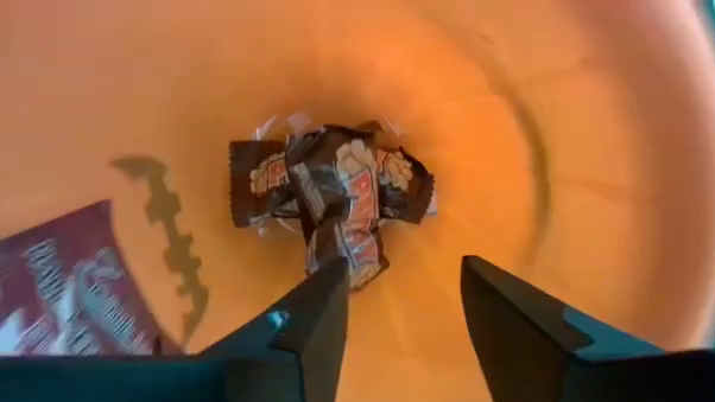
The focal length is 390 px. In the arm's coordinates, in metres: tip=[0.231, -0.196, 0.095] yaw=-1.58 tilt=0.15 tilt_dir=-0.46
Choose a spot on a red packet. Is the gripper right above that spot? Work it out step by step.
Red packet: at (75, 312)
Spot straight below the gripper: (390, 212)
Error right in the image ~ -0.091 m
Error up in the image ~ -0.007 m
Image right, in the arm's axes = (cos(yaw), sin(yaw)) = (cos(-1.58), sin(-1.58)) = (-0.009, -1.000)
Image up, in the arm's axes = (-sin(yaw), cos(yaw)) = (1.000, -0.009)
Move = error right * image right + error up * image up = -0.091 * (-0.009, -1.000) + (-0.007) * (1.000, -0.009) = (-0.006, 0.091) m
Goal = tip + move = (0.231, -0.196) + (-0.006, 0.091) = (0.225, -0.105) m
Distance to move = sqrt((-0.006)**2 + 0.091**2) = 0.091 m
Lined up (within 0.02 m)? 0.091 >= 0.02, so no
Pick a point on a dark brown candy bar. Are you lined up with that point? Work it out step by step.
Dark brown candy bar: at (405, 190)
Spot straight below the gripper: (390, 212)
Error right in the image ~ 0.007 m
Error up in the image ~ 0.010 m
Image right, in the arm's axes = (cos(yaw), sin(yaw)) = (cos(-1.58), sin(-1.58)) = (-0.009, -1.000)
Image up, in the arm's axes = (-sin(yaw), cos(yaw)) = (1.000, -0.009)
Move = error right * image right + error up * image up = 0.007 * (-0.009, -1.000) + 0.010 * (1.000, -0.009) = (0.010, -0.007) m
Goal = tip + move = (0.231, -0.196) + (0.010, -0.007) = (0.241, -0.203) m
Distance to move = sqrt(0.010**2 + (-0.007)**2) = 0.012 m
Lined up (within 0.02 m)? 0.012 < 0.02, so yes
